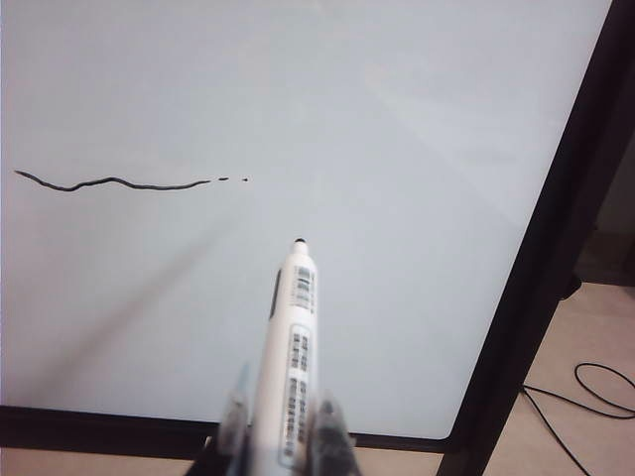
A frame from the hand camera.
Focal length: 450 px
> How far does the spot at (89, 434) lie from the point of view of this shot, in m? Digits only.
0.383
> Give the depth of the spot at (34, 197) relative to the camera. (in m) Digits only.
0.302
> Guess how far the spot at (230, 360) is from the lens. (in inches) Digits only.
14.3
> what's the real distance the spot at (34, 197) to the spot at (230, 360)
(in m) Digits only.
0.183
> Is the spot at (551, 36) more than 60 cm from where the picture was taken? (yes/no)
No
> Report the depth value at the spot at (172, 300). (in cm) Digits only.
33.9
